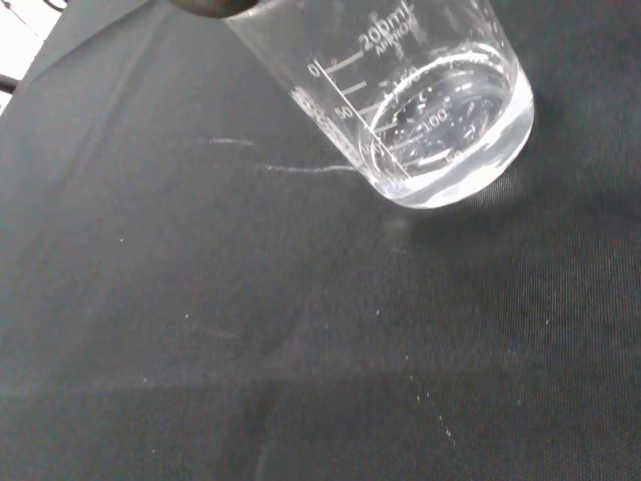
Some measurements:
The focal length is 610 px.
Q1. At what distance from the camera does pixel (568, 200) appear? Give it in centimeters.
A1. Close to 18.4 centimeters.

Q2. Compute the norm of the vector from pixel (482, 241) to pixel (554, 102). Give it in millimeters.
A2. Looks like 56 millimeters.

